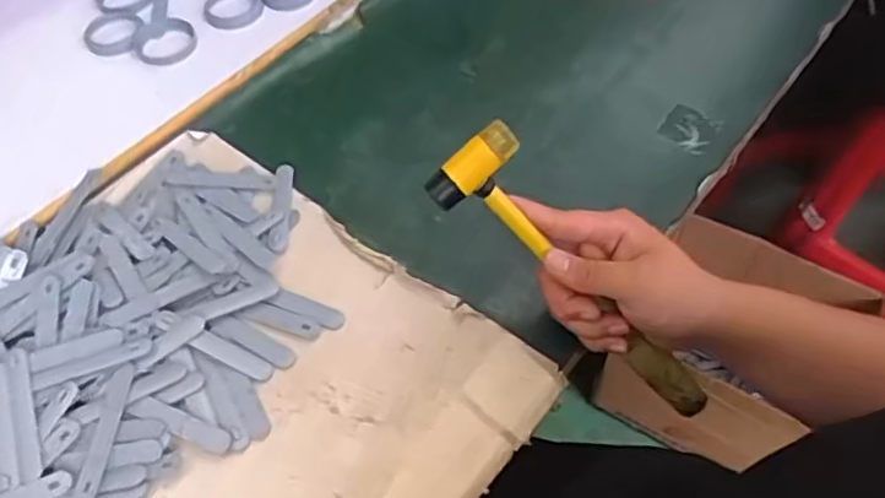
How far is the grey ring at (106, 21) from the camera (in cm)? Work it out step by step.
Opposite edges: (84, 32), (136, 32)
Physical span ≈ 5.3 cm
Span in the image = 136 − 84 = 52 px
Focal length ≈ 690 px
Distance from the camera = focal length × physical span / span in the image = 690 × 5.3 / 52 = 70.3 cm
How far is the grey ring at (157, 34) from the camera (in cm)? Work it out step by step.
Opposite edges: (133, 41), (197, 41)
Physical span ≈ 6.4 cm
Span in the image = 197 − 133 = 64 px
Distance from the camera = focal length × physical span / span in the image = 690 × 6.4 / 64 = 69.0 cm
